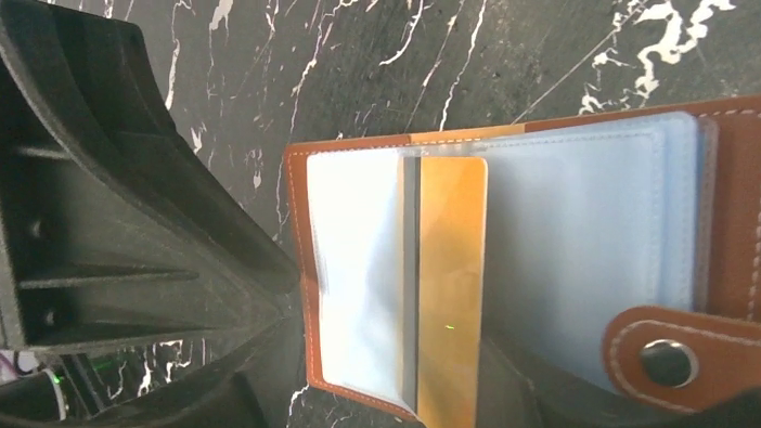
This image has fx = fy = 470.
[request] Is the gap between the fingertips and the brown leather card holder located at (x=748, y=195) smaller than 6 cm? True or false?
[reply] False.
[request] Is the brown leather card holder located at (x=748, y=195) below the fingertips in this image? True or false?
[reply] False.
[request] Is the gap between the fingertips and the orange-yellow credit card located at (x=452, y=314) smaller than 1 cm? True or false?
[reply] False.
